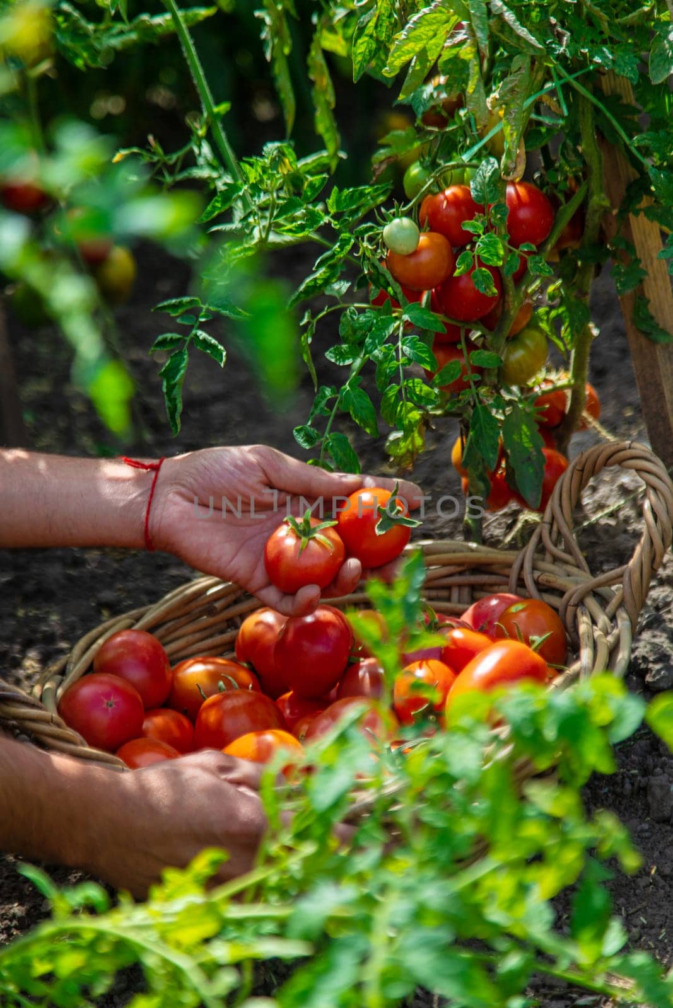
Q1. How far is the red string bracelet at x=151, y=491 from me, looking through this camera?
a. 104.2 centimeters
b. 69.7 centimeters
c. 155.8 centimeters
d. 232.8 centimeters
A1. a

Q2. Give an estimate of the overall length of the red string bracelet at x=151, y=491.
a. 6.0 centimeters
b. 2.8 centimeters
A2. a

